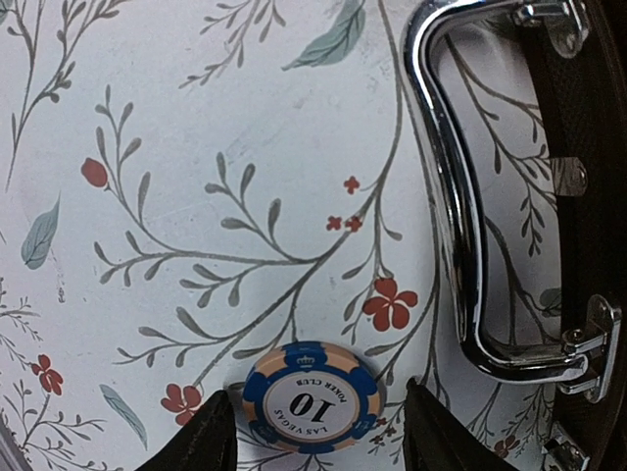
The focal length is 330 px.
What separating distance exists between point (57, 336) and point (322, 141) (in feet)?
0.366

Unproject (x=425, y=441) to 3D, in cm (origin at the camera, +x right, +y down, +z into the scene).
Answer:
(3.0, 5.5, 7.4)

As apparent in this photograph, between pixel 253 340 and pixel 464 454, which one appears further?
pixel 253 340

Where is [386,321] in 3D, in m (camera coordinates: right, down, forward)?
(0.020, 0.024, 0.089)

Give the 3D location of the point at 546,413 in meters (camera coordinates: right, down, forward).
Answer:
(0.092, 0.072, 0.098)

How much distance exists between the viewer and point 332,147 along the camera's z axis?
0.080m

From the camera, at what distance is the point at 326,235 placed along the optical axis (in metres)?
0.084

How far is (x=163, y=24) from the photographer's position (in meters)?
0.073

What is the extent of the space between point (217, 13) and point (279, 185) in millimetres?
50

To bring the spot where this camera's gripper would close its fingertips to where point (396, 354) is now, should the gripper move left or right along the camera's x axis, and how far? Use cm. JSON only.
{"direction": "right", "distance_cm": 2.2}

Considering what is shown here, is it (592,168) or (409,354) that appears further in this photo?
(409,354)

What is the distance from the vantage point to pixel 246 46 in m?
0.075

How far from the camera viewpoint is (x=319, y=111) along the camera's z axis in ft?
0.257

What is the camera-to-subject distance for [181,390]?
0.093 meters

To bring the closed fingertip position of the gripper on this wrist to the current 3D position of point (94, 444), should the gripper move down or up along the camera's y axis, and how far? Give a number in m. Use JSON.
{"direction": "down", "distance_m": 0.038}

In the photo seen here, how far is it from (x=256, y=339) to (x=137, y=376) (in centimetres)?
4.6

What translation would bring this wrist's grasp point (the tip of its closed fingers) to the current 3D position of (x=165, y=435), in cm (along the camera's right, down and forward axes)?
(-5.6, 2.1, 0.4)

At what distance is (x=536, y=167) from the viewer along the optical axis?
81mm

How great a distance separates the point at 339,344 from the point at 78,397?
103mm

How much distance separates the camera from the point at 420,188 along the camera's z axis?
0.269ft

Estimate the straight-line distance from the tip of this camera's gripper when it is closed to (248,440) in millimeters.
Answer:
30

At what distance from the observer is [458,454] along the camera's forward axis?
5.6cm

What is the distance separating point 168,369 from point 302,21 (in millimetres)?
107

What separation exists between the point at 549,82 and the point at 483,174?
33 millimetres
